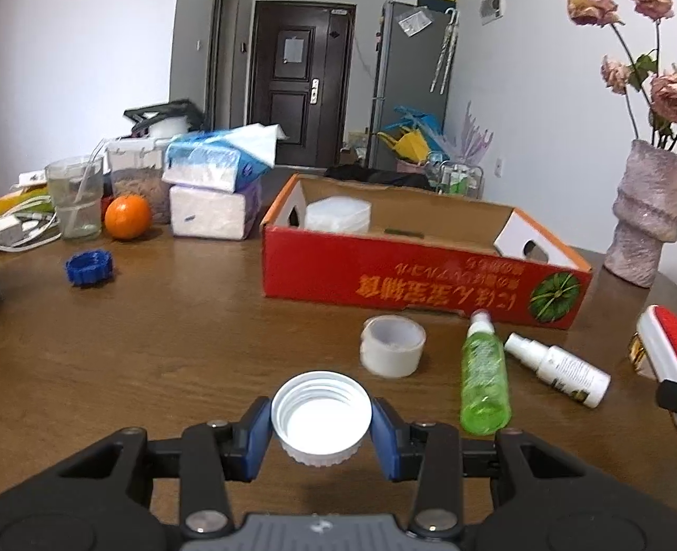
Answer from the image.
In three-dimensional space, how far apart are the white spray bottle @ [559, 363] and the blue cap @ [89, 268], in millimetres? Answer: About 443 millimeters.
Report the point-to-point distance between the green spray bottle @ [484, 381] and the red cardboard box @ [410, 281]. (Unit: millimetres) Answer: About 132 millimeters.
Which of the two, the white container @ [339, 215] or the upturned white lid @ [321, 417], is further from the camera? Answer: The white container.
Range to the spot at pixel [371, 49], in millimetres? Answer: About 4127 millimeters.
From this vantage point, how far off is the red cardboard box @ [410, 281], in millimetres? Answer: About 351 millimeters.
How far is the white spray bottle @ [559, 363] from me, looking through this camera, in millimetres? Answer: About 275 millimeters.
